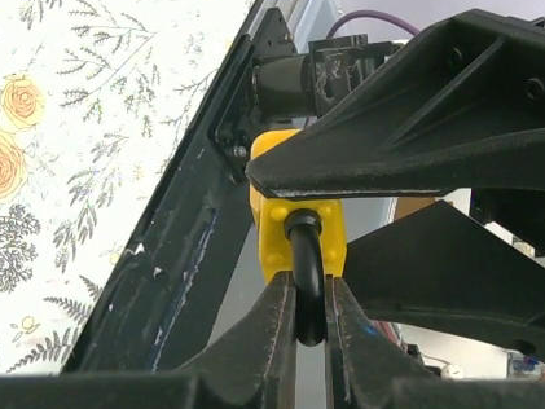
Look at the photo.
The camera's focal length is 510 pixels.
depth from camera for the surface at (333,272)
About 15.2 cm.
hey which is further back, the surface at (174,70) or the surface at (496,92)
That's the surface at (174,70).
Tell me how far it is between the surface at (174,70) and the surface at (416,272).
Around 31.0 cm.
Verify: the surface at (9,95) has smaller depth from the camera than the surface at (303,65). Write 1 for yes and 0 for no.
1
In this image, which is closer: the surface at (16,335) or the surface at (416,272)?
Closer: the surface at (416,272)
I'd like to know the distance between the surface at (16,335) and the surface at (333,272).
They're about 22.0 cm apart.
